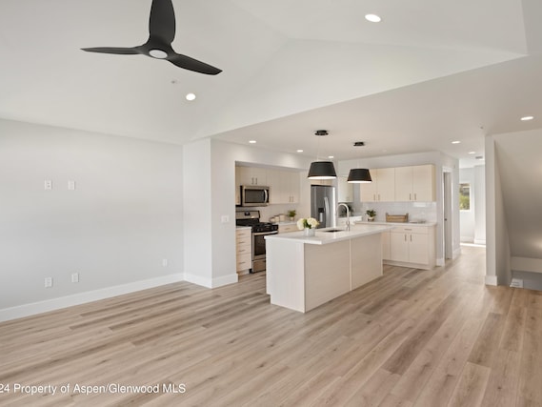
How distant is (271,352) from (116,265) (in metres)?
3.17

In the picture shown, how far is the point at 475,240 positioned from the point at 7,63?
11.3 meters

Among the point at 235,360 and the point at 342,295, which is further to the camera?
the point at 342,295

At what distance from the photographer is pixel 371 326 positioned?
350 cm

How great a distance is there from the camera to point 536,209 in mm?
6084

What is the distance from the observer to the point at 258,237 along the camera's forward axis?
20.7 ft

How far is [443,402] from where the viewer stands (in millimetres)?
2146

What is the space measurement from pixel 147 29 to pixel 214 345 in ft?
10.8

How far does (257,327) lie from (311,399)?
1408 millimetres

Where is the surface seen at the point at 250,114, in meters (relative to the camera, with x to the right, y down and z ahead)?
(-0.29, -1.24, 4.37)

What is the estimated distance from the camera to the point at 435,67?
271 cm

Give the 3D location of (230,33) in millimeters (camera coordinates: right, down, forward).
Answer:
(-462, -1928, 3553)

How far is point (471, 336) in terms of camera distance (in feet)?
10.4

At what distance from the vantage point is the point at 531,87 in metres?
2.88

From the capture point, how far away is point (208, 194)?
5304mm

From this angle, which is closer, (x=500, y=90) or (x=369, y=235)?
(x=500, y=90)

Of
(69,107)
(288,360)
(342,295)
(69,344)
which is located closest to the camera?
(288,360)

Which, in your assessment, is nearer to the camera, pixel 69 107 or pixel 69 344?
pixel 69 344

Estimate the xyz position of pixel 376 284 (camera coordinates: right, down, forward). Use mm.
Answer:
(1805, 1378, 5241)

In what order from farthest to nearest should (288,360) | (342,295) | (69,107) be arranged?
(342,295) → (69,107) → (288,360)

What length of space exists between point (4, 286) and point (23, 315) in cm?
44

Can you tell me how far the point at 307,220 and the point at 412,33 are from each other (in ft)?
8.50

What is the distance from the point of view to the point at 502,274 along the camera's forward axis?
232 inches
